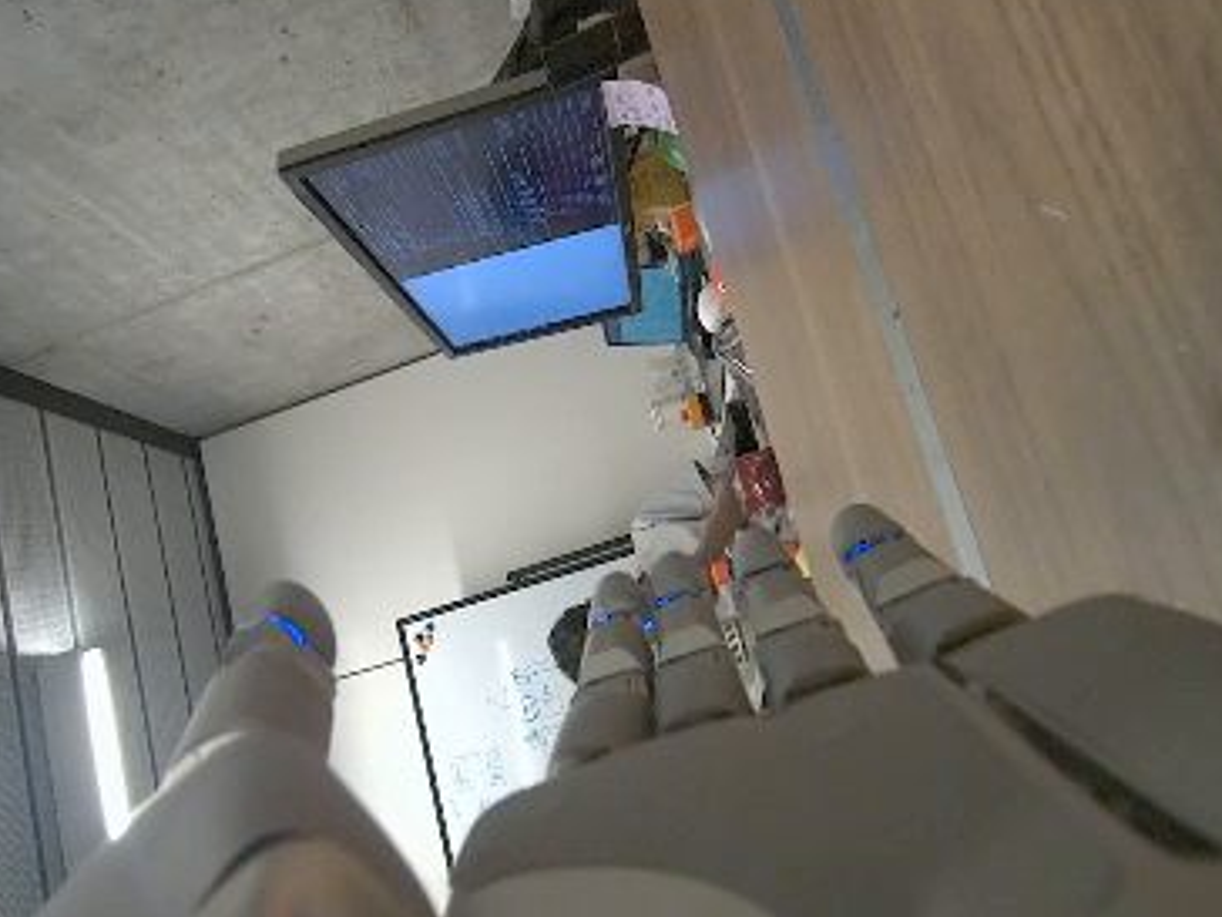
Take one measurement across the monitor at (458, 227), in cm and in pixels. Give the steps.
Actual size ≈ 36.0 cm
Opposite edges: (357, 257), (622, 181)
Apparent size = √((622 − 357)² + (257 − 181)²) = 276 px
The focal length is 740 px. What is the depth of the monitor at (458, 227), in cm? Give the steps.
Depth = focal length × actual size ÷ apparent size = 740 × 36.0 ÷ 276 = 96.5 cm
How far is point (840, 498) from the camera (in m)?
0.39
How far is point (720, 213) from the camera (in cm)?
48.6
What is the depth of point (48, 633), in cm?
180.9
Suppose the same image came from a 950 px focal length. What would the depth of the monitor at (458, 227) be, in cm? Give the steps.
Depth = focal length × actual size ÷ apparent size = 950 × 36.0 ÷ 276 = 123.9 cm
